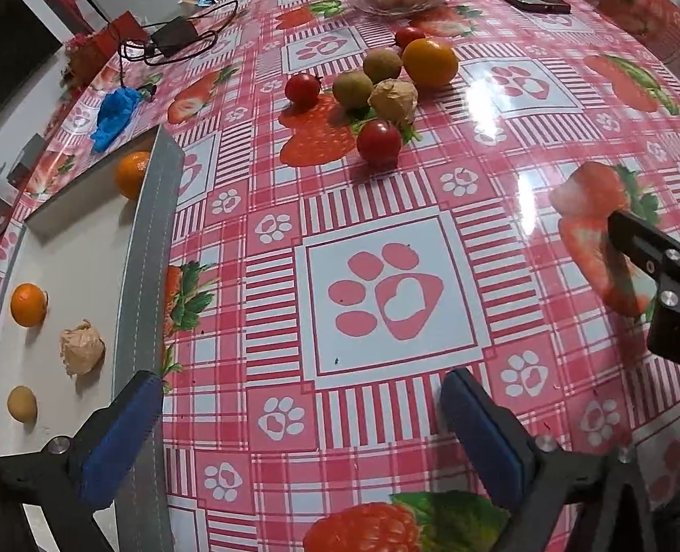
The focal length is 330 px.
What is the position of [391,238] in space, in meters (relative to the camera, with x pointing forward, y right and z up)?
(0.146, 0.023, 0.016)

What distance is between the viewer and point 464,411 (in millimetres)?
91

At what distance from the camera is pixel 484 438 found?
0.253ft

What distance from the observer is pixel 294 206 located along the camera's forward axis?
168mm

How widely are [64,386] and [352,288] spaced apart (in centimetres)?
19.8

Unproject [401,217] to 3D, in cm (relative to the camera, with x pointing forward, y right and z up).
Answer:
(14.9, 2.8, 2.7)

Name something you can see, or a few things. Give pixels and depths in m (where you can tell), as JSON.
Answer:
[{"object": "shallow grey tray", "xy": [144, 256], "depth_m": 0.152}, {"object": "small yellowish fruit", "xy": [22, 403]}, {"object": "glossy pink checked tablecloth", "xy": [385, 213], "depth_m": 0.153}, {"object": "papery husked physalis", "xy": [394, 99], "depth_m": 0.157}]

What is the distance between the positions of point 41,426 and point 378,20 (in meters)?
0.447

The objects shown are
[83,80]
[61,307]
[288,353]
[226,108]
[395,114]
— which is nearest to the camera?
[288,353]

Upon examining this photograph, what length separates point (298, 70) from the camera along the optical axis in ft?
0.773

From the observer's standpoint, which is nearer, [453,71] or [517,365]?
[517,365]

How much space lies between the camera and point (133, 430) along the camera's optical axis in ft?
0.242

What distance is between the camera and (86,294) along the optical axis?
0.184 meters

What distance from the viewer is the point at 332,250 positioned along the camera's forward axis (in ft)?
0.496

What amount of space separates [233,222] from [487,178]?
135 mm

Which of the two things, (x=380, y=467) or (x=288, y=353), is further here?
(x=288, y=353)

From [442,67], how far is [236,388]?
0.681ft

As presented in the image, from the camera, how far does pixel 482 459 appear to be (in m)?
0.076
